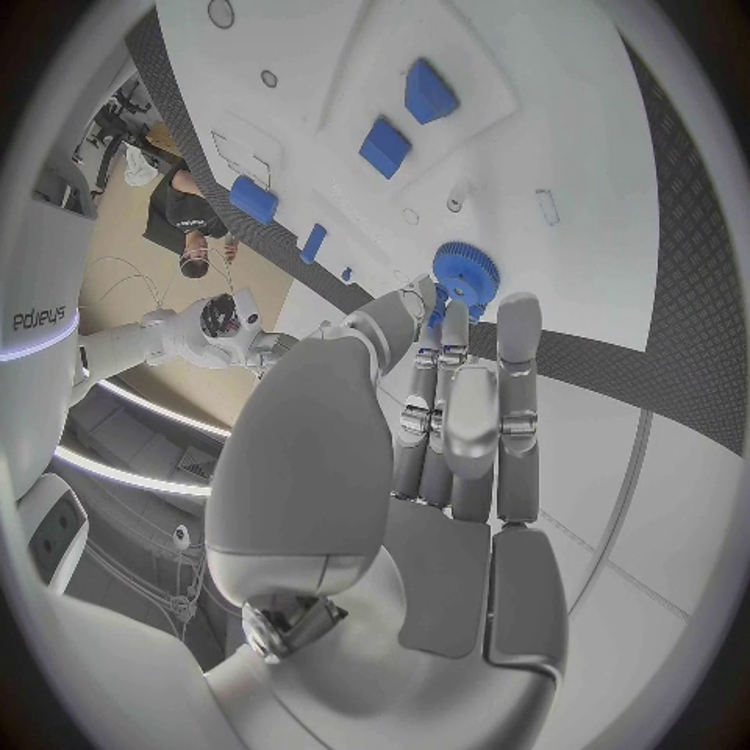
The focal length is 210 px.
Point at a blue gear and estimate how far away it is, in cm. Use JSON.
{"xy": [469, 277], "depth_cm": 15.8}
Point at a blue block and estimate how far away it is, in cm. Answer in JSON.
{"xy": [383, 147], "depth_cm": 8.3}
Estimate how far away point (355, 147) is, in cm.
11.0
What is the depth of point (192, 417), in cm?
223.1
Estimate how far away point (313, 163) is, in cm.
14.2
